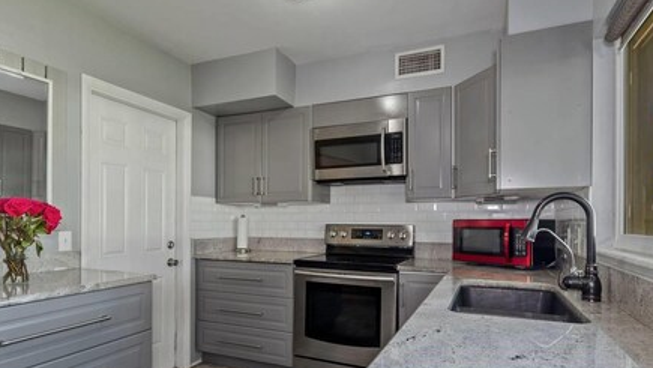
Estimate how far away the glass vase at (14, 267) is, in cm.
178.5
